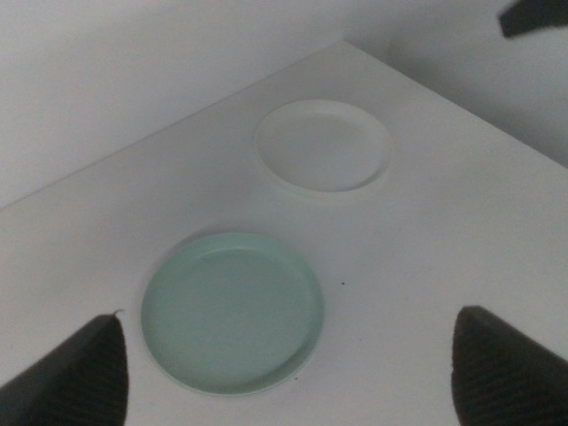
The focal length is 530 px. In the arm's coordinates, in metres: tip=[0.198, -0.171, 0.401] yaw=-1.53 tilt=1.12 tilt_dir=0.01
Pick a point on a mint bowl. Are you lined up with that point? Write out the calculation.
Mint bowl: pixel (233, 310)
Spot straight below the gripper: below the image
Gap right in the image ≈ -0.028 m
Gap up in the image ≈ 0.246 m
Image right, in the arm's axes = (cos(yaw), sin(yaw)) = (cos(-1.53), sin(-1.53)) = (0.041, -0.999)
Image up, in the arm's axes = (-sin(yaw), cos(yaw)) = (0.999, 0.041)
Move = gap right · image right + gap up · image up = -0.028 · (0.041, -0.999) + 0.246 · (0.999, 0.041) = (0.245, 0.038) m
Goal = tip + move = (0.198, -0.171) + (0.245, 0.038) = (0.443, -0.133) m
Length of the move = √(0.245² + 0.038²) = 0.248 m
Lined up (within 0.02 m)? 0.248 ≥ 0.02, so no
